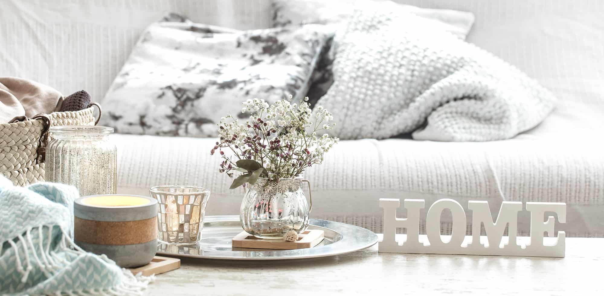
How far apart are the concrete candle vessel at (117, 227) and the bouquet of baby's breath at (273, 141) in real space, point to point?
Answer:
0.243 m
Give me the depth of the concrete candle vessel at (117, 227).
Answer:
1.000 m
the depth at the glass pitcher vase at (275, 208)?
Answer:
1.141 m
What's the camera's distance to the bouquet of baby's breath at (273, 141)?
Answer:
1.136 m
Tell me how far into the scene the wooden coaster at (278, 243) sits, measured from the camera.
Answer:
1.132 m
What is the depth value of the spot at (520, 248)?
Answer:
1.159 m
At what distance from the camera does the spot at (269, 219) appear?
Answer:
1.144 m
